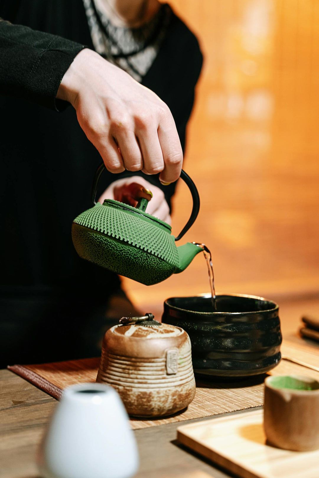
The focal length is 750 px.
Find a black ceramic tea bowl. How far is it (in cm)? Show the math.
Location: (228, 332)
Edges: (163, 312), (279, 350)
Span in pixels = √((279 - 163)² + (350 - 312)²) = 122 px
Actual span ≈ 13.7 cm
Distance from the camera = focal length · actual span / span in pixels = 750 · 13.7 / 122 = 84.2 cm
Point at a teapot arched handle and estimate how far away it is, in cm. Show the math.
Location: (184, 179)
Edges: (94, 179), (199, 206)
Span in pixels = √((199 - 94)² + (206 - 179)²) = 108 px
Actual span ≈ 12.8 cm
Distance from the camera = focal length · actual span / span in pixels = 750 · 12.8 / 108 = 88.9 cm
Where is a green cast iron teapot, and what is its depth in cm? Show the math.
Location: (133, 237)
Edges: (72, 225), (200, 252)
Span in pixels = √((200 - 72)² + (252 - 225)²) = 131 px
Actual span ≈ 13.9 cm
Distance from the camera = focal length · actual span / span in pixels = 750 · 13.9 / 131 = 79.6 cm
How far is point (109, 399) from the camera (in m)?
0.594
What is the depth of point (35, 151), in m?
1.259
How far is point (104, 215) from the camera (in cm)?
79.5
